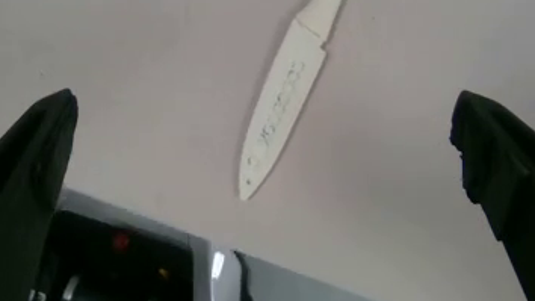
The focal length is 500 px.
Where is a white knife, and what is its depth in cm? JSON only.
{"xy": [301, 55], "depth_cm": 29.6}
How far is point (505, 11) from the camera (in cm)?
29.5
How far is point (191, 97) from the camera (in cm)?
31.2
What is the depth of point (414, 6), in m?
0.30
